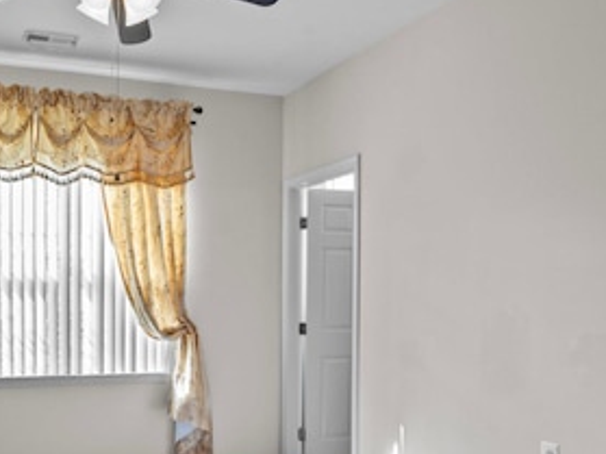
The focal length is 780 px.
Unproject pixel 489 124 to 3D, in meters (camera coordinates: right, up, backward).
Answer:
(0.83, 0.45, -3.87)

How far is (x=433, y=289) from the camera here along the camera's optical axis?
4.15 m

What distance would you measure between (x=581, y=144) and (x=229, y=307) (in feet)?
8.49

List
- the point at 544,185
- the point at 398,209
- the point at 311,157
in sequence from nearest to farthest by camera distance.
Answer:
the point at 544,185 → the point at 398,209 → the point at 311,157

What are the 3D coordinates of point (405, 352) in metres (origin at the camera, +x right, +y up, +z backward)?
(0.53, -0.68, -4.32)

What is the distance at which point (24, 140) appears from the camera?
4.59m

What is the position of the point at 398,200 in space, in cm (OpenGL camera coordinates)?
(49, 13, -444)

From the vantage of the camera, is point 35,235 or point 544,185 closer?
point 544,185

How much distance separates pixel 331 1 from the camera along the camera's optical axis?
4.08 meters

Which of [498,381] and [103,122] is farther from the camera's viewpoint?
[103,122]

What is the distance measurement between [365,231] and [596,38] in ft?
5.47

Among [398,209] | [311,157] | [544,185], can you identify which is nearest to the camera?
[544,185]

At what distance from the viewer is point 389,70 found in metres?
4.57

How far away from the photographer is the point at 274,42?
15.1 ft

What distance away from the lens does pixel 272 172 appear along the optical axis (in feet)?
18.2

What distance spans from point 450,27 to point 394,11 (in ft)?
1.00

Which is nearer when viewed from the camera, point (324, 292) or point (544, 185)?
point (544, 185)

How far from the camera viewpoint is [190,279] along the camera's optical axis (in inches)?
203

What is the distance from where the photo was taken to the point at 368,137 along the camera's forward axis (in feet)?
15.5

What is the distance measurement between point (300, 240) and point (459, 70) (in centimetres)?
182

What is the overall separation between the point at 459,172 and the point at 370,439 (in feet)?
5.26

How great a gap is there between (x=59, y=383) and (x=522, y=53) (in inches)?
122

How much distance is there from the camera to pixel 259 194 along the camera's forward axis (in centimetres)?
548
